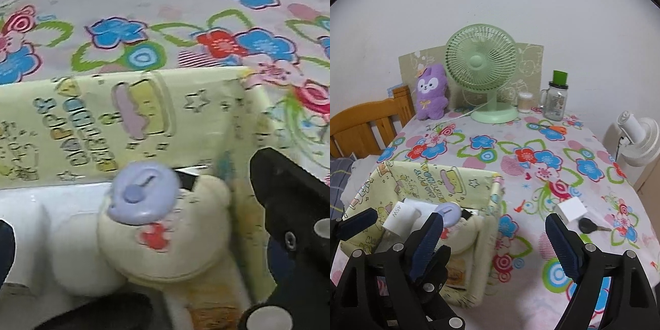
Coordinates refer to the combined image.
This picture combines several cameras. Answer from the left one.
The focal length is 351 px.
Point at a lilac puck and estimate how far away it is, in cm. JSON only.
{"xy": [144, 186], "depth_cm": 19.3}
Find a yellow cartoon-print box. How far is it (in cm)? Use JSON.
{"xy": [78, 123], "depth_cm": 19.9}
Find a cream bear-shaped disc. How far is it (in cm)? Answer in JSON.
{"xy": [169, 243], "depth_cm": 17.8}
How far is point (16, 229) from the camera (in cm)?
19.3
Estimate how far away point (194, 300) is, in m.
0.165
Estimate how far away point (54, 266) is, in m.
0.187
